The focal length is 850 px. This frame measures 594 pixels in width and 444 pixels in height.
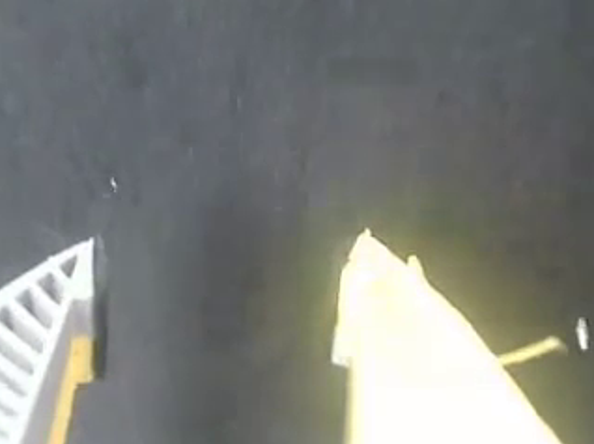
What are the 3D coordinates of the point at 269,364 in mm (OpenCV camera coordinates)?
(-5, 25, 154)

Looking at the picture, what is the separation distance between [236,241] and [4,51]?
0.184 feet

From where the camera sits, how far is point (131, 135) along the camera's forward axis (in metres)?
0.154

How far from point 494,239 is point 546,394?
0.090 ft

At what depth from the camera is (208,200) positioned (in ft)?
0.507

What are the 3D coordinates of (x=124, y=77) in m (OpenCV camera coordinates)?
(-0.032, -0.027, 0.154)

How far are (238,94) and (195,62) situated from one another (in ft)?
0.033

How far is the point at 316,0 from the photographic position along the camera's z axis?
0.158 meters

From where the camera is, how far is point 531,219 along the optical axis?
160mm

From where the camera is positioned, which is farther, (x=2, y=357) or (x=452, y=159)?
(x=452, y=159)

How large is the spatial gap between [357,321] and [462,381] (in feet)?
0.052

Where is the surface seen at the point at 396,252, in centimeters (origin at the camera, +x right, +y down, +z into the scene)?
(1.8, 0.5, 15.8)

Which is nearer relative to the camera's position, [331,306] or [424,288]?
[424,288]

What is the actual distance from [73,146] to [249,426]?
0.059 metres

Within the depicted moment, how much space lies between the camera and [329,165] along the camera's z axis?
15.7 centimetres

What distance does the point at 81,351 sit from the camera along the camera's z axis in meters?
0.107

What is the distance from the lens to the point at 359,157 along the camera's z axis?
0.158 meters

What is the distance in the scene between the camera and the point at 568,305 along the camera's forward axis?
16.0cm

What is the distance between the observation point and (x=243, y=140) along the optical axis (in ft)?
0.511

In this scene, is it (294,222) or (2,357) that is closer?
(2,357)

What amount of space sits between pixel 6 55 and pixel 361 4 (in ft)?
0.221
